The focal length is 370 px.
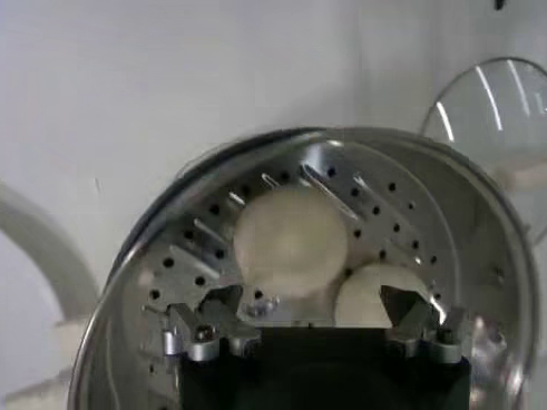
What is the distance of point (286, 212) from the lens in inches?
9.25

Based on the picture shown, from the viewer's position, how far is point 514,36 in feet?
1.487

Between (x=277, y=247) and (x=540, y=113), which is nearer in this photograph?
(x=277, y=247)

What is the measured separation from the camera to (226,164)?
0.201m

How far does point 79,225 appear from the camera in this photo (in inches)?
14.09

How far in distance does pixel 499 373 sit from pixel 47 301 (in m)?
0.378

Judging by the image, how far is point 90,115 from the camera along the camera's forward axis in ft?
1.135

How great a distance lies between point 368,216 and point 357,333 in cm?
13.1

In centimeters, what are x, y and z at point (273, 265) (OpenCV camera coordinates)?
(0.0, 3.8, 23.1)

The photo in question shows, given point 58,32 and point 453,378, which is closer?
point 453,378

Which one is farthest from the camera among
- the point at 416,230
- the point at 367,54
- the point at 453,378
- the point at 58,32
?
the point at 367,54

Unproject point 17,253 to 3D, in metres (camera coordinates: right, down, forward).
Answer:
(-0.218, 0.041, 0.322)

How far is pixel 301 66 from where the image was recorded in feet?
1.270

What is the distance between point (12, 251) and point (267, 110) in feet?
0.867

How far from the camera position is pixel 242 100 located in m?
0.378

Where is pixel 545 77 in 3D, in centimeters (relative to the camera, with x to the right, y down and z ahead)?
(37.2, -17.4, 47.4)

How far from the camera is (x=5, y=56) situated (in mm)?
322

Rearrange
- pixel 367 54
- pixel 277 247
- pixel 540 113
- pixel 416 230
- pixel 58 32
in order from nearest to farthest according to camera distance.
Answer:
1. pixel 277 247
2. pixel 416 230
3. pixel 58 32
4. pixel 367 54
5. pixel 540 113

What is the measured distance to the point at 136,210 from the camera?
369 mm

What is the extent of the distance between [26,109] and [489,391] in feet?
1.461

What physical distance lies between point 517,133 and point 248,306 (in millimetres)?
447

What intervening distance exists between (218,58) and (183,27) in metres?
0.042
